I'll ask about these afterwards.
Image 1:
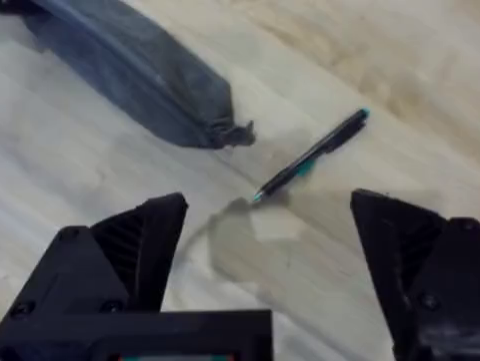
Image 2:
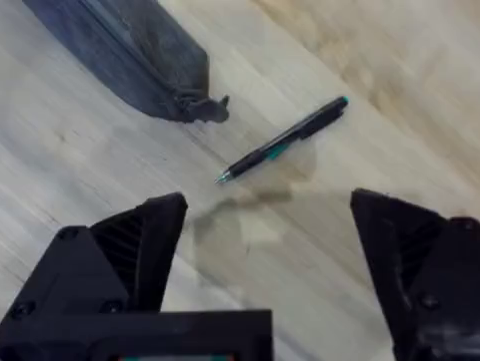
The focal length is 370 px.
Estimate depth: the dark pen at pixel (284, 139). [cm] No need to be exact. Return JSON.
{"result_cm": 34}
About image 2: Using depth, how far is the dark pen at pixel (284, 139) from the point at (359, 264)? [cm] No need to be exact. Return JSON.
{"result_cm": 14}
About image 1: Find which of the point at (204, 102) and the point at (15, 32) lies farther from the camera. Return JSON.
{"result": "point at (15, 32)"}
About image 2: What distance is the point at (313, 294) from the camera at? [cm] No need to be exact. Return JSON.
{"result_cm": 34}
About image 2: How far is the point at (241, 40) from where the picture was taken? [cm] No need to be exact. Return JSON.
{"result_cm": 34}
